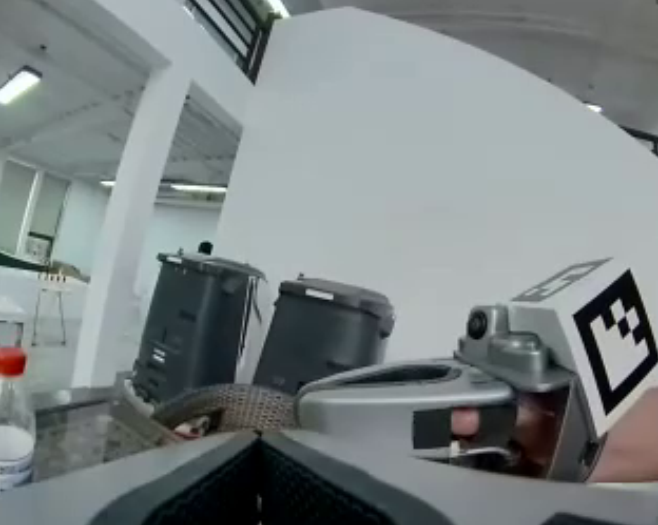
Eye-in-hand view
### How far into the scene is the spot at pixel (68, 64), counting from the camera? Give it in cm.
195.4 centimeters.

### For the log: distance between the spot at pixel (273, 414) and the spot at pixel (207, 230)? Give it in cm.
474.6 centimeters.

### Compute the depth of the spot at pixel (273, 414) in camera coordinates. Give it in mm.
842 millimeters.

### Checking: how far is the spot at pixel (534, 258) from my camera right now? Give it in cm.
186.4 centimeters.

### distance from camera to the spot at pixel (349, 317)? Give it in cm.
135.6 centimeters.

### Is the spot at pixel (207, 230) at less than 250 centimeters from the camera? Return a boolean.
False

